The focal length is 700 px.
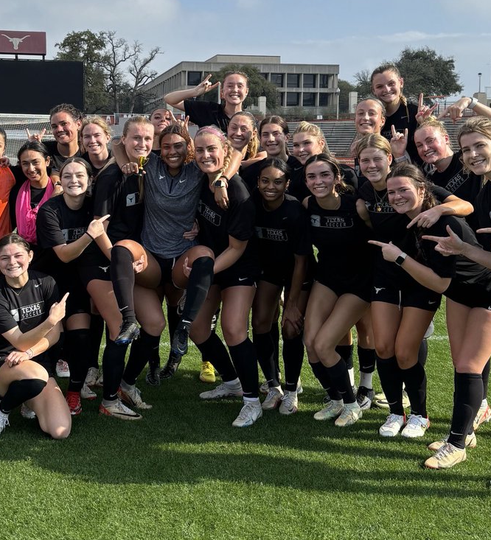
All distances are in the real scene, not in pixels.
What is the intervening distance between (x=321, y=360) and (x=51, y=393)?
1.72 m

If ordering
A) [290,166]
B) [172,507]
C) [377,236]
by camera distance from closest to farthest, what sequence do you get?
[172,507], [377,236], [290,166]

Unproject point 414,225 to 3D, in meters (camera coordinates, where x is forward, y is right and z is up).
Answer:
(4.09, 0.96, 0.26)

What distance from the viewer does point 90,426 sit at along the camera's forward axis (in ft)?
14.7

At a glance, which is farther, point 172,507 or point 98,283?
point 98,283

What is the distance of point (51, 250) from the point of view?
4.68m

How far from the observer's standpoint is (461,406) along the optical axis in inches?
161

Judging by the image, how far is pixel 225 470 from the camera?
3920 millimetres

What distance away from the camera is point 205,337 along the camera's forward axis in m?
4.78

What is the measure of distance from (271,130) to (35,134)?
181 centimetres

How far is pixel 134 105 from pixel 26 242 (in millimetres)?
55876

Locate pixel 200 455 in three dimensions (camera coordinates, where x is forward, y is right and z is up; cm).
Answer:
(409, -26, -107)

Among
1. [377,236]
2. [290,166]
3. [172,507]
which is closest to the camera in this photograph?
[172,507]

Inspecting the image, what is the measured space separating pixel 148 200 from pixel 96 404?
58.4 inches

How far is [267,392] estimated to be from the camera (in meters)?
5.15

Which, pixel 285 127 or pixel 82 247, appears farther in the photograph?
pixel 285 127

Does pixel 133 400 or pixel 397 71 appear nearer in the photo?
pixel 133 400

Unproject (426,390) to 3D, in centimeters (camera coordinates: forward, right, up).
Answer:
(515, 128, -85)

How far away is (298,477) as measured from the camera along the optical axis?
3872mm

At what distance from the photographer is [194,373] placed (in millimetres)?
5745

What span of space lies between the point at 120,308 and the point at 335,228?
1459mm

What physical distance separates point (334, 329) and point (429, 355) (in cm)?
214

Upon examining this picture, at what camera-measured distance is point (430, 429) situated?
4665mm
